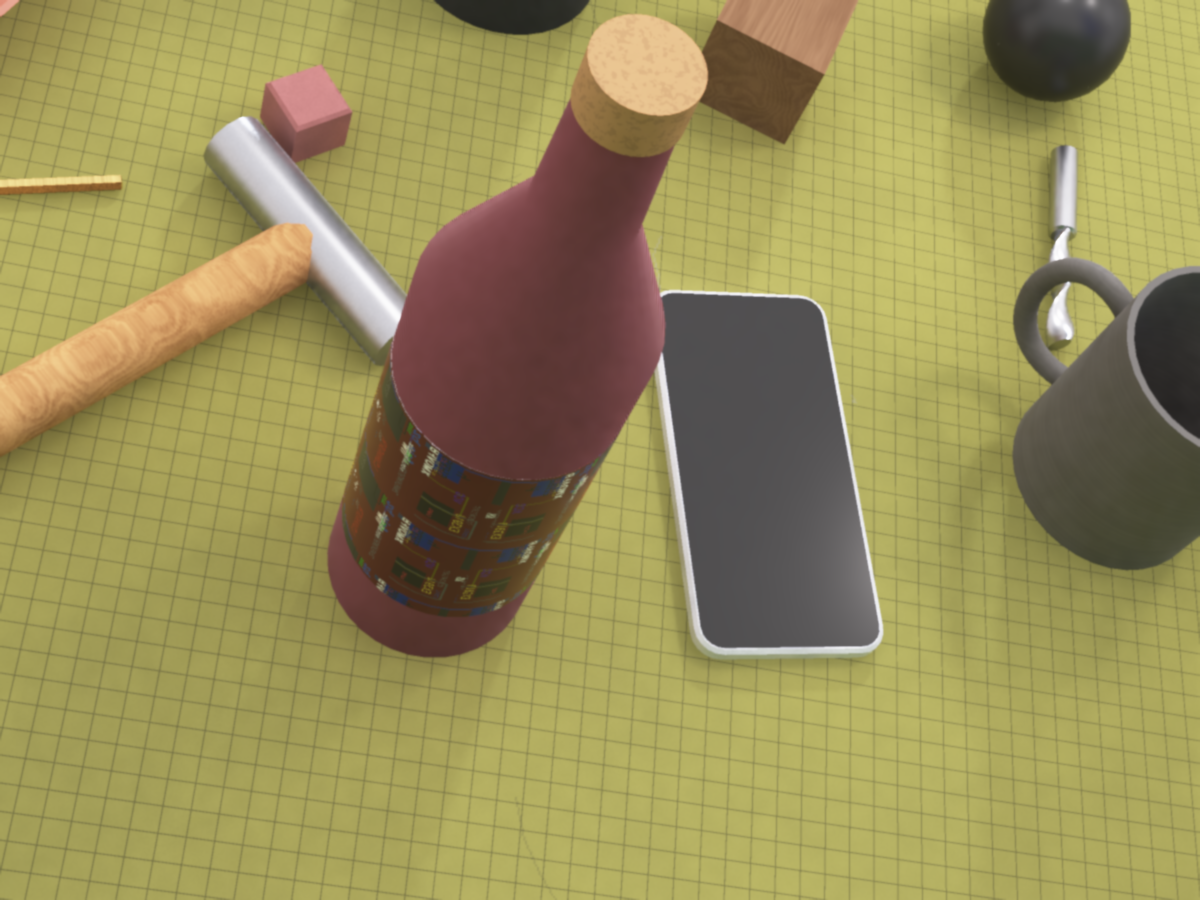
i need the depth for pixel (1013,484)
(Unit: mm) Return JSON. Answer: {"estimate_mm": 803}
Range to the phone at (763,480)? (Unit: mm) Return JSON. Answer: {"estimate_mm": 763}
Find the depth of the block at (771,59). (Unit: mm) Return JSON. Answer: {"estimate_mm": 816}
how far apart the phone at (763,480) and the block at (771,59)
(Unit: mm) Return JSON. Answer: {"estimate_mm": 186}
what depth is pixel (465,511) at
(Unit: mm) Return JSON. Answer: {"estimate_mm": 595}
